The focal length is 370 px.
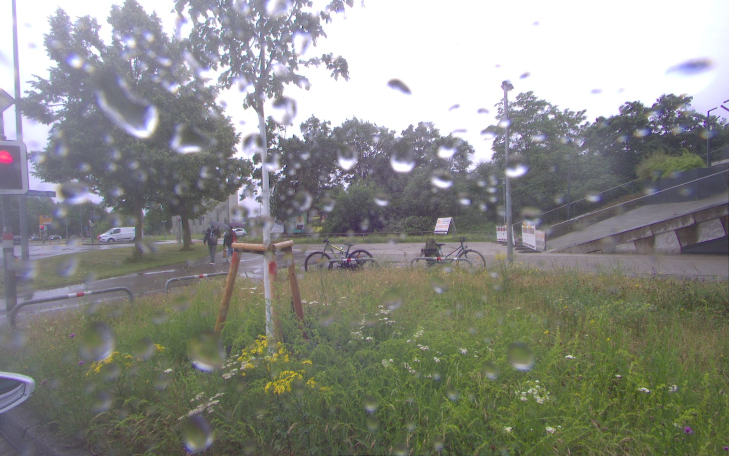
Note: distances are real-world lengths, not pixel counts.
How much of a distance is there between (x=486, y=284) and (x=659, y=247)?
10681 mm

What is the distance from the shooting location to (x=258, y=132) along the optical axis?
10.6ft

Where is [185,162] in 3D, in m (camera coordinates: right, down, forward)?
(-7.70, -2.96, 15.94)

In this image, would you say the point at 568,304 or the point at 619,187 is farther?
the point at 619,187

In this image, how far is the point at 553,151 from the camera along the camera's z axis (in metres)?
41.0

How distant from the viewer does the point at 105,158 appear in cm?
1457

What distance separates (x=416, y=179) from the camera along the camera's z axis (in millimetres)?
43429

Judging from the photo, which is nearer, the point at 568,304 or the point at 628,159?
the point at 568,304

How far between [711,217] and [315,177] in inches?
1886

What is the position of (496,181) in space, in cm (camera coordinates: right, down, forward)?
(1480, -580, 4191)

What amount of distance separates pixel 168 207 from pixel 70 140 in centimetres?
1293

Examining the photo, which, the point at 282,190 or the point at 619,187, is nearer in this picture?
the point at 619,187

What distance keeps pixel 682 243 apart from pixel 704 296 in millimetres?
10187

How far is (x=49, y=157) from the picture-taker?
16999 millimetres

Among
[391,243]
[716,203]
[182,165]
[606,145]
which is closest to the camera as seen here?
[716,203]

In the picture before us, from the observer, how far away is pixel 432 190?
135 feet

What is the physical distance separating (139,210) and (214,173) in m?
7.95

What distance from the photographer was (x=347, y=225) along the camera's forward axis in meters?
41.4

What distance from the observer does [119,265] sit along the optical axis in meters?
16.1

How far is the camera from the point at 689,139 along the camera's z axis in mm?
37839

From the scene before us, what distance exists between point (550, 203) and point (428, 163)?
19.6 meters

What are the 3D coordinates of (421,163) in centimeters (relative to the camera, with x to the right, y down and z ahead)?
(829, -1006, 5476)

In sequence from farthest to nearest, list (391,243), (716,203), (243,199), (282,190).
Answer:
(282,190) → (243,199) → (391,243) → (716,203)
